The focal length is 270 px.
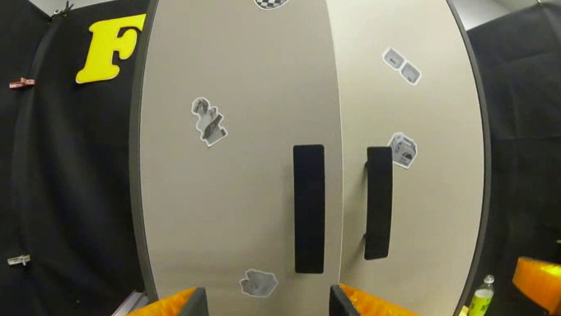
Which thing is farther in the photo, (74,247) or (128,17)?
(128,17)

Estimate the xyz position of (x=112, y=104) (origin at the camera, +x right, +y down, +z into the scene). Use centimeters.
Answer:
(-58.5, -21.9, 77.1)

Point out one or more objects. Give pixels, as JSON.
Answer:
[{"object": "small bottle", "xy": [481, 299]}]

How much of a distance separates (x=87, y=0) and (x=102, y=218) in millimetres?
1109

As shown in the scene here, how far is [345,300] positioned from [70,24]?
4.391 feet

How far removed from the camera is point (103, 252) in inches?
28.57

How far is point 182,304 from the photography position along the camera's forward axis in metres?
0.117

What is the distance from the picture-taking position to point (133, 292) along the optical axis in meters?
0.521

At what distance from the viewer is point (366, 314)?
0.101 meters

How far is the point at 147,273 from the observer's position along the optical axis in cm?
28.5

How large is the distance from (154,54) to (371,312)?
0.380 meters

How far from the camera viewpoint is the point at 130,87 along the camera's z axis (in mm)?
789

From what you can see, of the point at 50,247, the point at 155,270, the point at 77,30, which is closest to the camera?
the point at 155,270

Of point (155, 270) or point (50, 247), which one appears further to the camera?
point (50, 247)

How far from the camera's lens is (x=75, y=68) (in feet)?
2.381

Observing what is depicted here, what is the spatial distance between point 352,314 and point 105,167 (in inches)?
35.89

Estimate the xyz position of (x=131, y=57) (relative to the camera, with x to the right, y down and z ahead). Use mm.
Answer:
(-541, -427, 791)

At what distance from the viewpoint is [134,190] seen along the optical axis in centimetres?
29.5
